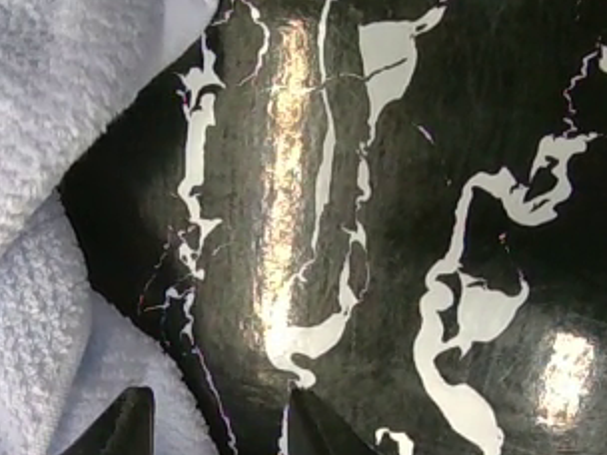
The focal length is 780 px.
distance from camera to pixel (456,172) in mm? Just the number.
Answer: 181
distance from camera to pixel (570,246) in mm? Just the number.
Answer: 176
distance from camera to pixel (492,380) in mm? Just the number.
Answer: 190
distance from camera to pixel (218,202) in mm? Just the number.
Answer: 205
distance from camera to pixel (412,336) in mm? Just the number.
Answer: 195
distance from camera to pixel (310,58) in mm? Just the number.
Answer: 187
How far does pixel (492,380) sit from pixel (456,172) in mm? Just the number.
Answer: 51
